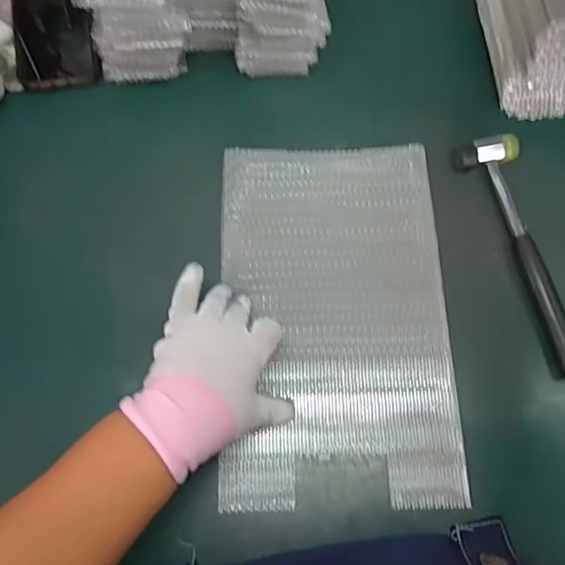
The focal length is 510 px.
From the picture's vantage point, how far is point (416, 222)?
47.5cm

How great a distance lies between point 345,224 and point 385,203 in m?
0.044

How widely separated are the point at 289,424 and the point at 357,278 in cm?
14.3

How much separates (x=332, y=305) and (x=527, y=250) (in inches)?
7.34

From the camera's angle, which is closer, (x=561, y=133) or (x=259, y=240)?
(x=259, y=240)

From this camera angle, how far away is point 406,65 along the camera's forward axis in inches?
22.23

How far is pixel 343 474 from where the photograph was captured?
41.6cm

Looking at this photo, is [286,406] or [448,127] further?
[448,127]

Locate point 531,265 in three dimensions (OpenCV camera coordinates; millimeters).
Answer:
(226, -15, 462)

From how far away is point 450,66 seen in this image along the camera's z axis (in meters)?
0.558

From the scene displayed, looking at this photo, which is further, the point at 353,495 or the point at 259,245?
the point at 259,245

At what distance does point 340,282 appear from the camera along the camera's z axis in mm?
467

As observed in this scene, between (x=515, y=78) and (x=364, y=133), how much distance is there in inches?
6.34

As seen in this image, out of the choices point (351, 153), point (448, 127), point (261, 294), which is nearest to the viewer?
point (261, 294)

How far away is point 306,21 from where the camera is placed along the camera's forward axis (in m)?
0.466

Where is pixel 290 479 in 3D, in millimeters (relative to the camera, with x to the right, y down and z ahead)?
(7, 160, 413)

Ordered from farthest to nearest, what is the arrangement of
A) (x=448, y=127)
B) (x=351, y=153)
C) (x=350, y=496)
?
(x=448, y=127), (x=351, y=153), (x=350, y=496)

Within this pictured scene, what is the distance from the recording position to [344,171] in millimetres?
503

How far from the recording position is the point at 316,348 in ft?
1.480

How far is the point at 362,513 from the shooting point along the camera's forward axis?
40.7cm

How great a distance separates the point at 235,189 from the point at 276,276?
94mm

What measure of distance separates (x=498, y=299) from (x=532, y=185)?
122 millimetres

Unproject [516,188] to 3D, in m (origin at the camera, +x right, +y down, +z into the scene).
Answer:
(0.243, -0.098, 0.529)
